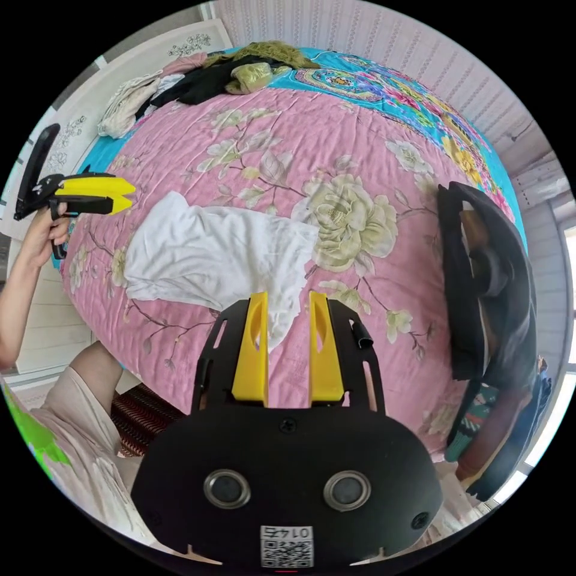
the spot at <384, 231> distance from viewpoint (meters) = 0.246
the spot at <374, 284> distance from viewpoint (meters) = 0.240
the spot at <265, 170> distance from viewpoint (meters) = 0.261
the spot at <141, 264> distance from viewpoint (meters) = 0.209
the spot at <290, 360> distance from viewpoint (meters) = 0.239
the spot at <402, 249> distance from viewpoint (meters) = 0.244
